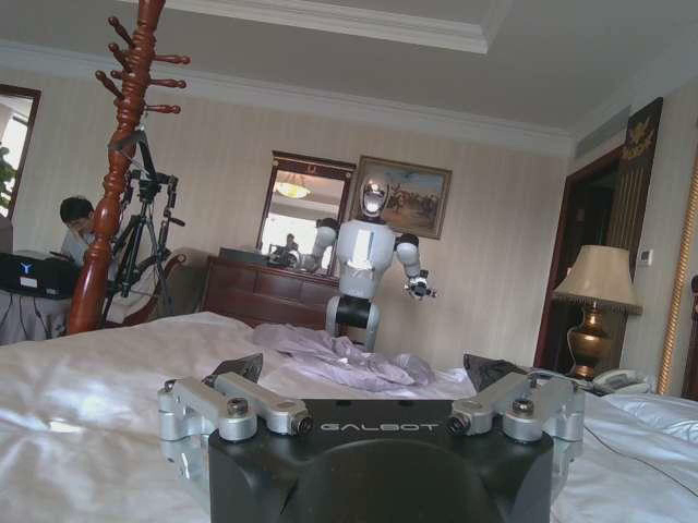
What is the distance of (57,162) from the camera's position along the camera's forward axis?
3959 mm

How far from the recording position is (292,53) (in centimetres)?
319.6

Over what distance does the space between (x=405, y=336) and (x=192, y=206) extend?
2.198 meters

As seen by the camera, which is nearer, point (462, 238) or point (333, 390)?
point (333, 390)

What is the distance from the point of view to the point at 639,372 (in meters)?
2.000

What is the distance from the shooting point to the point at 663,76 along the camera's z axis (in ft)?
8.045

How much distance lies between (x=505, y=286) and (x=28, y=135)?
4.593 metres

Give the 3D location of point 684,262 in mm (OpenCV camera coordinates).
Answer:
(1607, -12, 1995)

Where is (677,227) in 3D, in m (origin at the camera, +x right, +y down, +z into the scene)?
(1.654, -0.186, 2.094)

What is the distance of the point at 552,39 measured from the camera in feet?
8.154

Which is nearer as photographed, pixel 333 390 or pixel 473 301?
pixel 333 390

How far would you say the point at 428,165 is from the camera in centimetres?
369.9

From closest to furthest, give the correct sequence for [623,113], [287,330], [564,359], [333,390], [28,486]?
[28,486] < [333,390] < [287,330] < [623,113] < [564,359]

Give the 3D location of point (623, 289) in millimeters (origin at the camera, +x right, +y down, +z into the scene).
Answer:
(1432, 127, 2169)

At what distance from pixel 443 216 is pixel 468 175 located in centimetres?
41.4

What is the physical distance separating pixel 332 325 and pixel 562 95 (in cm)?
242.0

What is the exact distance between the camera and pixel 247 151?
3814mm

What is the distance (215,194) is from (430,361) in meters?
2.382

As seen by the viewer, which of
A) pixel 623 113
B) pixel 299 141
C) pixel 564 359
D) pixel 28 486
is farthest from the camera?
pixel 299 141

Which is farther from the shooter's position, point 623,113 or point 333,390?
point 623,113

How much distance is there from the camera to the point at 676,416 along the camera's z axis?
1330 mm

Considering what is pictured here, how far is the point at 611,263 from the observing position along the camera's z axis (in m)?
2.220

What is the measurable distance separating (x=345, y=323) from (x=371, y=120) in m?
2.230
